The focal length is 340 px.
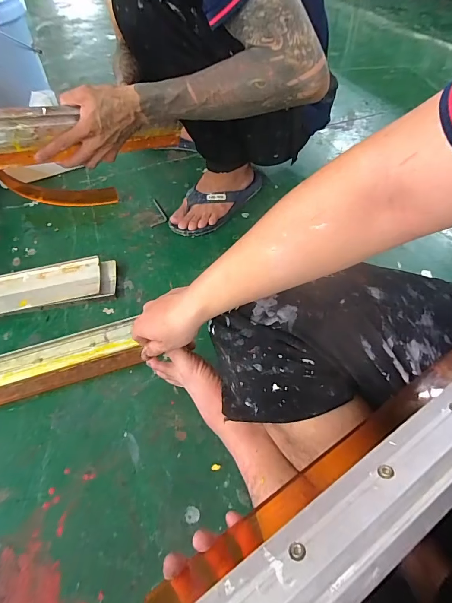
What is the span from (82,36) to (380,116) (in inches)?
72.28

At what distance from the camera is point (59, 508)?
0.479 m

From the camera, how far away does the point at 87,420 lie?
1.807 ft

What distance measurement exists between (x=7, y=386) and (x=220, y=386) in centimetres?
37.6

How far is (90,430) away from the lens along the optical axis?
21.35 inches

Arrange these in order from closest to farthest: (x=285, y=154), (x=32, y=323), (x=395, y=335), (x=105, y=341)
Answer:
(x=395, y=335) → (x=105, y=341) → (x=32, y=323) → (x=285, y=154)

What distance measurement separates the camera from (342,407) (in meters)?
0.385

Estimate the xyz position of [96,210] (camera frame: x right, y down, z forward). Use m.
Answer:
(-0.343, -0.243, 0.867)

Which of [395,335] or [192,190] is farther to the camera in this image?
[192,190]

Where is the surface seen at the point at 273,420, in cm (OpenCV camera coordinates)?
(5.2, 13.3, 40.3)

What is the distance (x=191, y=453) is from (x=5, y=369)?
360mm

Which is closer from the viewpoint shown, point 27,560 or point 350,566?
point 350,566

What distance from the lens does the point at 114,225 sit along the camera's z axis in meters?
0.829

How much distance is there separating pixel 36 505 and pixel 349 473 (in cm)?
43.5

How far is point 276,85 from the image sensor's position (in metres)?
0.469

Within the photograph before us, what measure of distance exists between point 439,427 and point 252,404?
194mm

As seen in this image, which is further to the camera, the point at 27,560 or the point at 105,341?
the point at 105,341

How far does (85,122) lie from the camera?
1.673 ft

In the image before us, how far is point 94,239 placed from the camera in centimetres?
80.9

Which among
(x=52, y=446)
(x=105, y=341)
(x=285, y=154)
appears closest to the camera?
(x=52, y=446)

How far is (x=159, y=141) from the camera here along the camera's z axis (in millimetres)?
679

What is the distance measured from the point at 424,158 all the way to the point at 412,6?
248.3 centimetres

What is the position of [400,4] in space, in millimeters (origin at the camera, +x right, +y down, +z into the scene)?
(1012, -1752, 1970)
